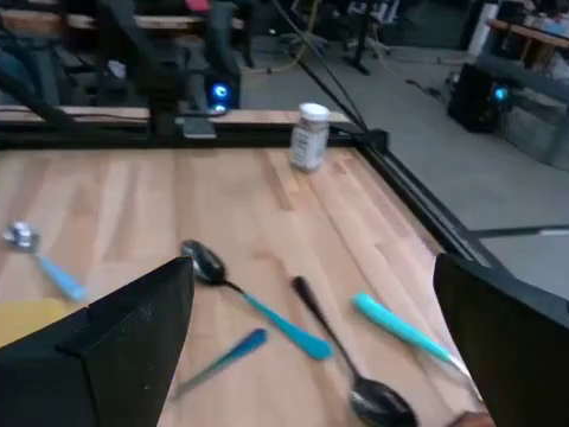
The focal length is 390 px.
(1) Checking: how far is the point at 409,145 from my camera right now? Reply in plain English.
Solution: The depth is 3.02 meters.
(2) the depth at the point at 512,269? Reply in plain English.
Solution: Its depth is about 1.89 meters.
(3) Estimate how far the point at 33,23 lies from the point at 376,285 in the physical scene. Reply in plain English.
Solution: About 1.60 meters.
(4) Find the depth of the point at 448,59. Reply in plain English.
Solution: It's roughly 5.18 meters from the lens.
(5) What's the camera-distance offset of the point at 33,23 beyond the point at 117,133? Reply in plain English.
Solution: Roughly 0.75 meters.
